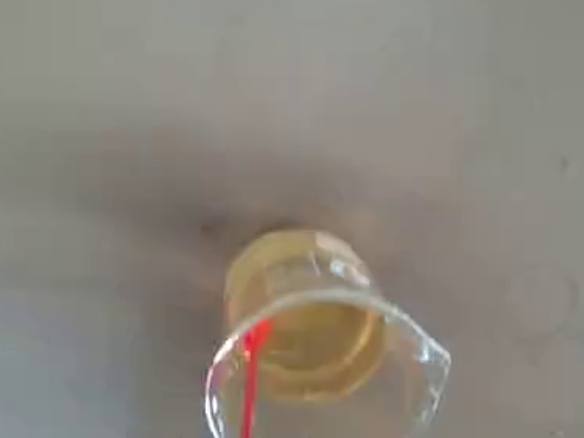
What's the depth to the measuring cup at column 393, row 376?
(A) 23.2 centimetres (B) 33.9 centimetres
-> (A)
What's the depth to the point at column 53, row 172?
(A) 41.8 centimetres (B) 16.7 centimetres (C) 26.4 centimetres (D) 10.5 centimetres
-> (C)
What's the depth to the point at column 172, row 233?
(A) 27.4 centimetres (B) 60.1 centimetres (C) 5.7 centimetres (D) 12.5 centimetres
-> (A)
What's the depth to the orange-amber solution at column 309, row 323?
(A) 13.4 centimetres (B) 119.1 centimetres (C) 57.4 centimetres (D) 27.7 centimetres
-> (D)
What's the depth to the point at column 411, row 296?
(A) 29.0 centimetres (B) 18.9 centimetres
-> (A)
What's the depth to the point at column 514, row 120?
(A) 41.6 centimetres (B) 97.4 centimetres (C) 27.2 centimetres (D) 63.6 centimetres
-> (C)
